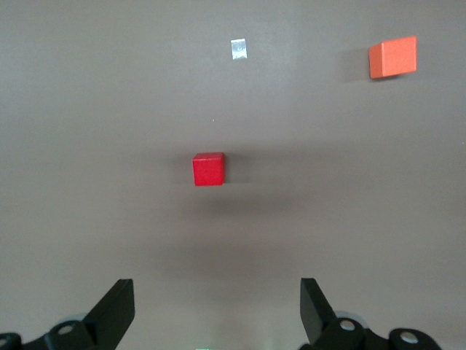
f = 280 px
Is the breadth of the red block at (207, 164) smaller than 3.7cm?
Nope.

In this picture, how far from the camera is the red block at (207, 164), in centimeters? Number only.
47.3

